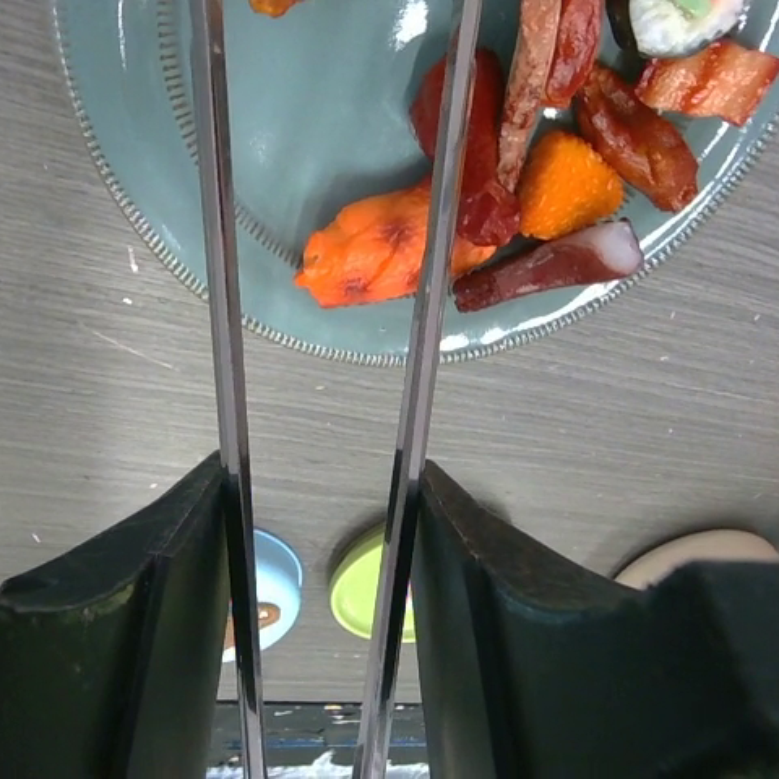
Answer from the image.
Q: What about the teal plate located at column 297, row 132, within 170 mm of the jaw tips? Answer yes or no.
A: yes
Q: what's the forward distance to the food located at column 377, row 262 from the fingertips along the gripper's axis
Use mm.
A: 81 mm
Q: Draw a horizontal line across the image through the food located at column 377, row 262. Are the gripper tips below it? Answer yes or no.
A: yes
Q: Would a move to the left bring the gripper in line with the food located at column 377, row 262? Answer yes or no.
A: no
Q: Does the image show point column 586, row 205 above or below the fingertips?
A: above
